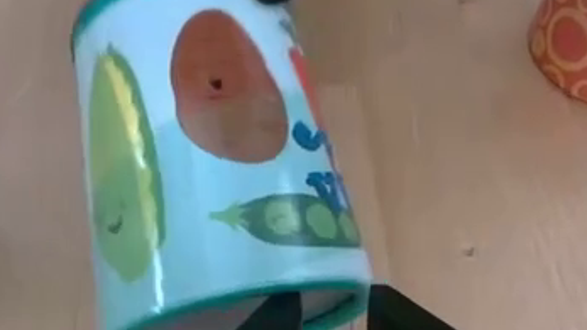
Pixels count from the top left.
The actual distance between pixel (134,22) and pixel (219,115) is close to 32 millimeters.
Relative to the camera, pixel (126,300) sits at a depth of 102 millimeters.
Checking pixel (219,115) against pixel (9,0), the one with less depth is pixel (219,115).
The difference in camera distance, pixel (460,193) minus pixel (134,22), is 55 millimeters.
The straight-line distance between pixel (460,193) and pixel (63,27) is 167 millimeters.
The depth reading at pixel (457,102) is 204 millimeters.
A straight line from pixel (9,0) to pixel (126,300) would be 184 millimeters long.
